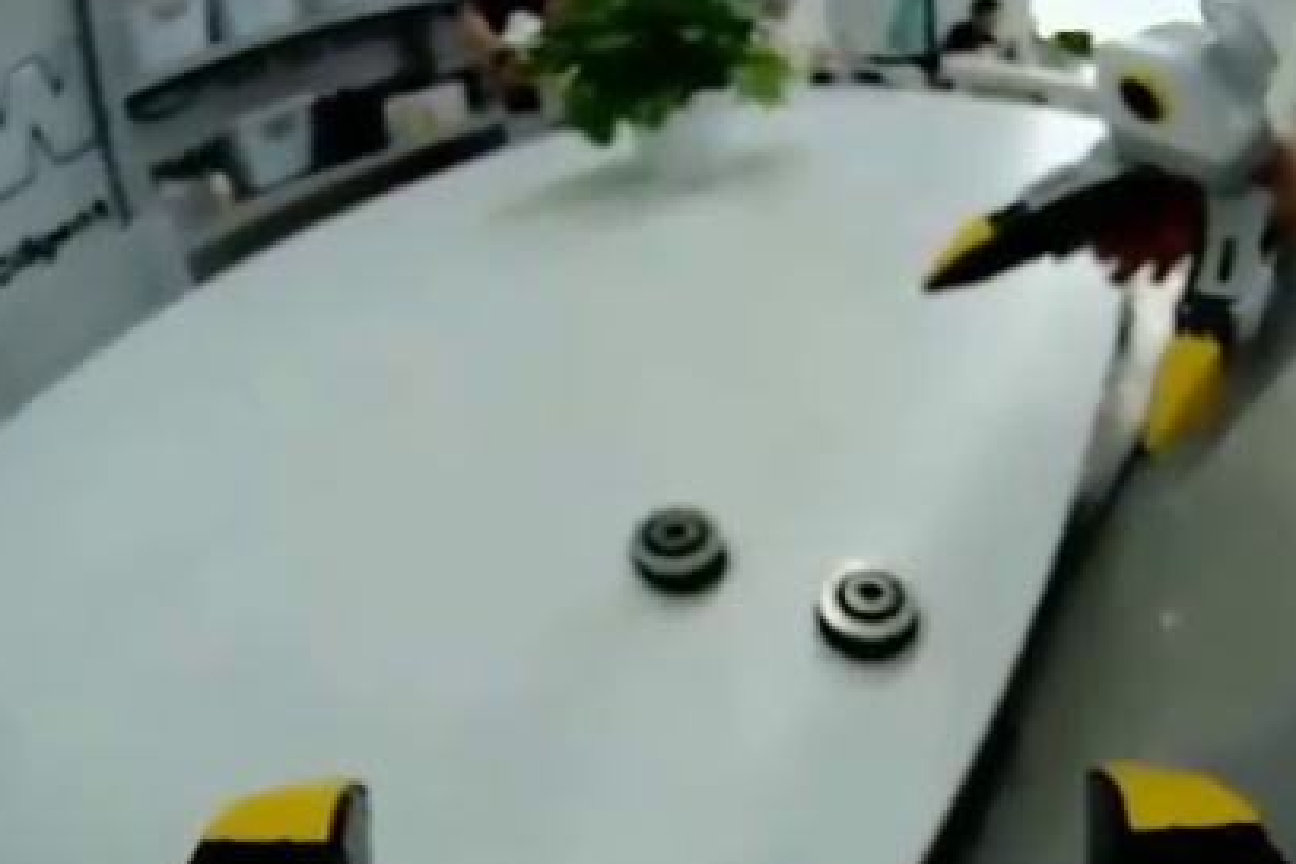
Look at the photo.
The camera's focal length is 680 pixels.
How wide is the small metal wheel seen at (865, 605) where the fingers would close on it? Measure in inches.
Approx. 1.6 in.
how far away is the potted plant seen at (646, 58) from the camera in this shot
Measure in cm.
Approx. 73.1 cm.
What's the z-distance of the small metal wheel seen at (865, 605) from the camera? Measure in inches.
Approx. 10.6 in.
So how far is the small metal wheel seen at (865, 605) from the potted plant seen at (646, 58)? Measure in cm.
Approx. 75.2 cm.
